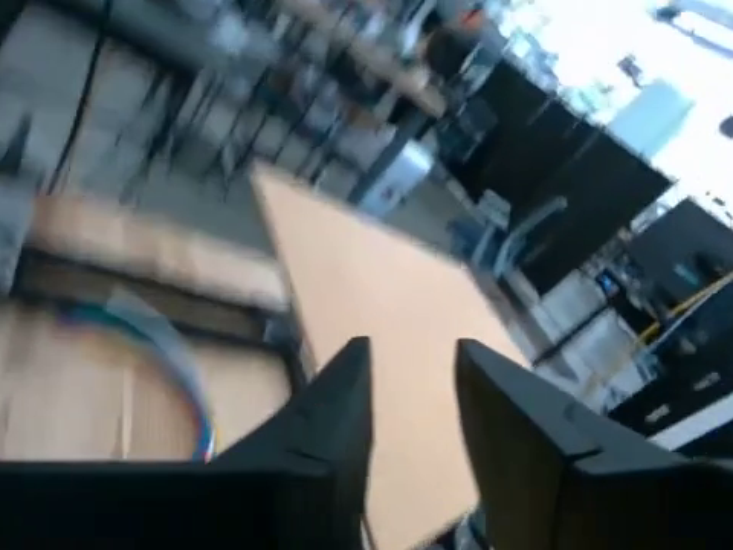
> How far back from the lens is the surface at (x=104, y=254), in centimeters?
51.0 centimeters
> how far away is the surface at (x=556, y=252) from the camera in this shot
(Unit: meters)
3.618 meters
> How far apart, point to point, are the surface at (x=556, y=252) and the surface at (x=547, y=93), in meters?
1.307 meters
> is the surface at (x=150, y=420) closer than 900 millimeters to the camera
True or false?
True
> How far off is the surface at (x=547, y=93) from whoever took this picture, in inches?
153.4 inches
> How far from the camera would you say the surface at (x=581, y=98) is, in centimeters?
389.8 centimeters
